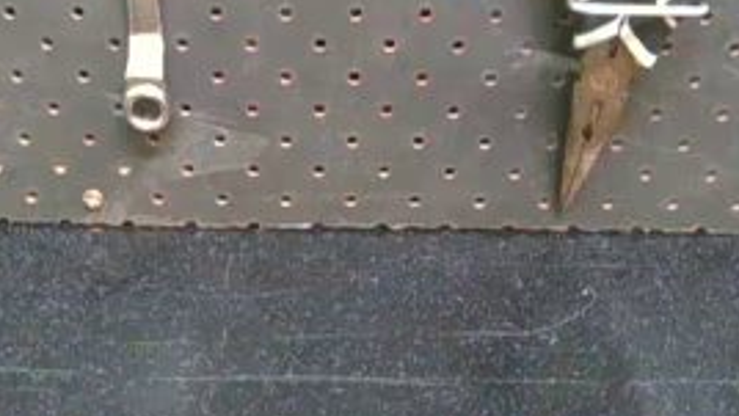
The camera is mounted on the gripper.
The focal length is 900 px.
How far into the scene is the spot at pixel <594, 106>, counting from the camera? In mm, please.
340 millimeters or so.

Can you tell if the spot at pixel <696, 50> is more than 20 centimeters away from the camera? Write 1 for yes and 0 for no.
1

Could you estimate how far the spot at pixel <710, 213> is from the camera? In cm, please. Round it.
Approximately 38 centimeters.

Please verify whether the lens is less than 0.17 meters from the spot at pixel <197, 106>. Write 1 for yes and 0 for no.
0

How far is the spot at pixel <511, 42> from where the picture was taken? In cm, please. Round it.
It's about 34 centimeters away.

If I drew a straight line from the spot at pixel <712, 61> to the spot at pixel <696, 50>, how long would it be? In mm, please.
8 millimeters or so.

